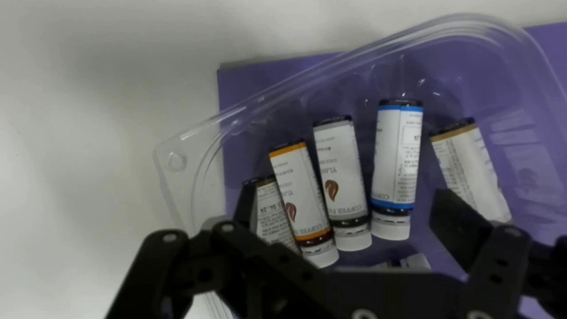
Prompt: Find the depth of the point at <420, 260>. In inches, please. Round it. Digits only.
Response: 7

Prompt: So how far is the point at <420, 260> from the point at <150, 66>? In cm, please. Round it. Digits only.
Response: 23

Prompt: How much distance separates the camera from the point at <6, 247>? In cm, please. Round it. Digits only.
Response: 30

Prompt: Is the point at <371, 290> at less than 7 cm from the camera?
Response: no

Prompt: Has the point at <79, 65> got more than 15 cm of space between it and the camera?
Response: yes

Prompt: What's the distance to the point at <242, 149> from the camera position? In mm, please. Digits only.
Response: 224

